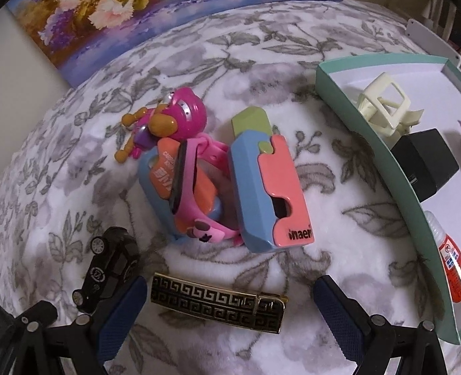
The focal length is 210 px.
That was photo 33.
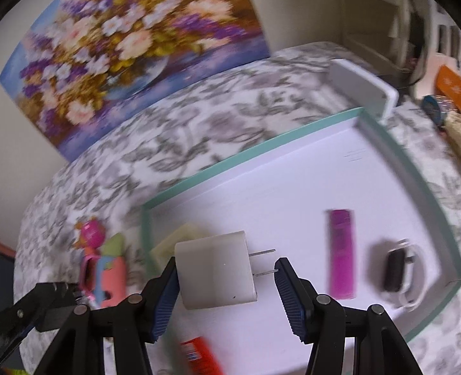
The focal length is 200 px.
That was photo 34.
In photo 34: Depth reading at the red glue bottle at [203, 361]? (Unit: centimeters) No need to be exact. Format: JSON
{"result_cm": 12}

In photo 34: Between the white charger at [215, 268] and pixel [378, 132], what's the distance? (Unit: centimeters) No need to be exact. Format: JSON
{"result_cm": 23}

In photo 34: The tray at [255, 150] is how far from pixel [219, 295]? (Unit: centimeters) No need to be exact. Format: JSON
{"result_cm": 15}

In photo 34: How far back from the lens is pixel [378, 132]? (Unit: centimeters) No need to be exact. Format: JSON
{"result_cm": 17}

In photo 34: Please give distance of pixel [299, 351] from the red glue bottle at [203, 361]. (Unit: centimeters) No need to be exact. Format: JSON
{"result_cm": 8}

